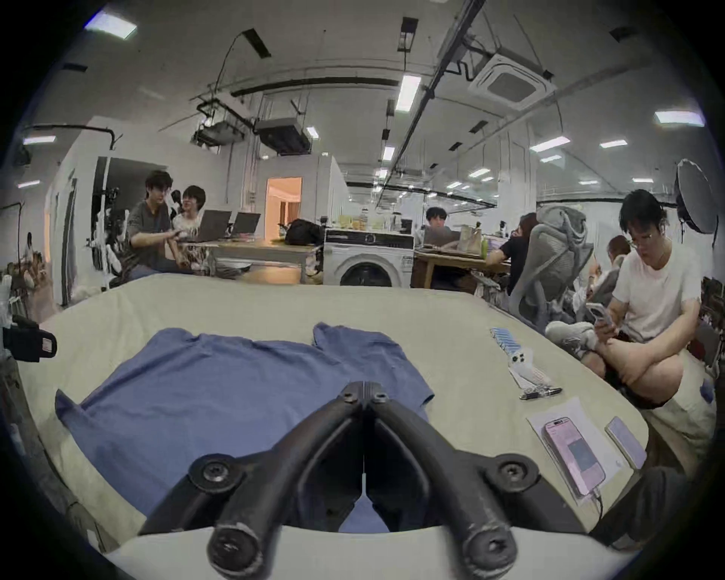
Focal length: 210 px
(1) how much farther is the surface at (301, 241) compared to the surface at (220, 372)
Solution: 0.93 m
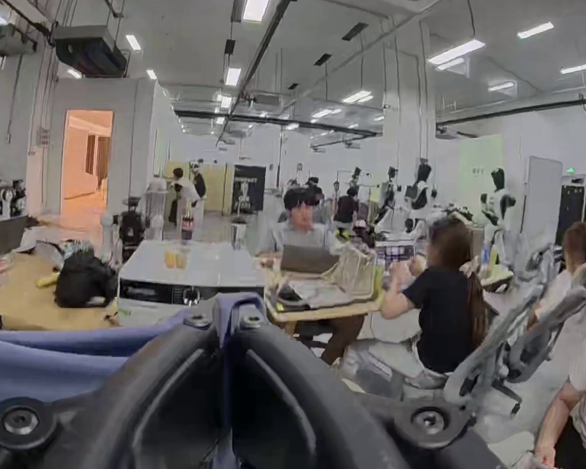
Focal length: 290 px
(2) how much farther is the surface at (118, 147) compared to the surface at (352, 253)
Solution: 3.53 m
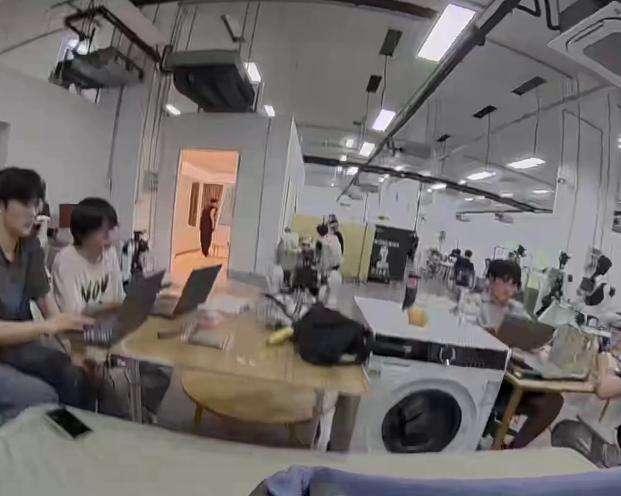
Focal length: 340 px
(3) how much farther is the surface at (62, 133) compared to the surface at (17, 206)
Solution: 3.25 m
